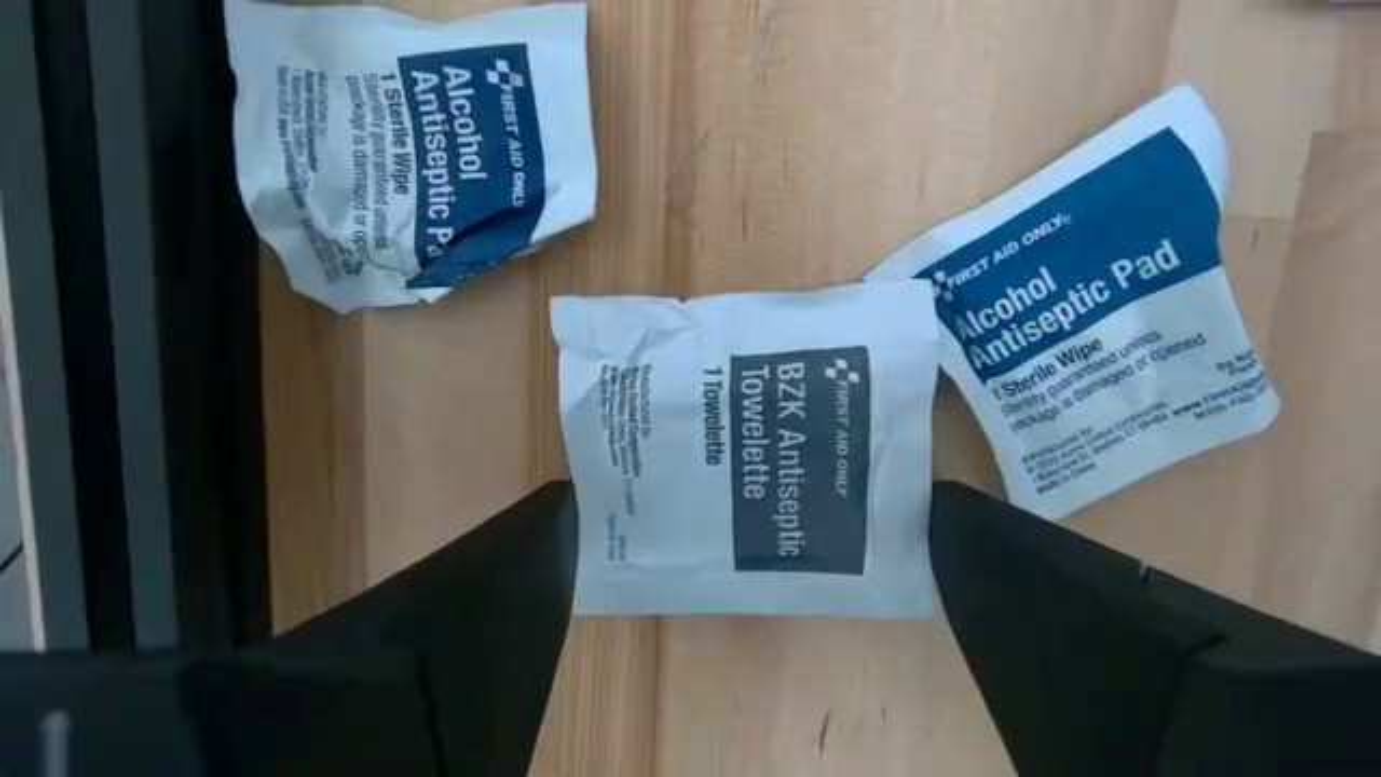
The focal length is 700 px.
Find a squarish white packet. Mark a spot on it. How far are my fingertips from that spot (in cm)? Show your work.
Where the fingertips would meet: pixel (761, 517), depth ≈ 11.0 cm
Squarish white packet: pixel (1101, 359), depth ≈ 9.9 cm
Forward = object depth - fingertip depth = 9.9 - 11.0 = -1.1 cm
Right of the fingertips ≈ 4.7 cm
Down from the fingertips ≈ -2.4 cm
Total distance = √(forward² + right² + down²) = √((-1.1)² + 4.7² + (-2.4)²) = 5.4 cm
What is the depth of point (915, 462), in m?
0.102
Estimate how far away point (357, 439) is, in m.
0.108
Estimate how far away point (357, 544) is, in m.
0.111
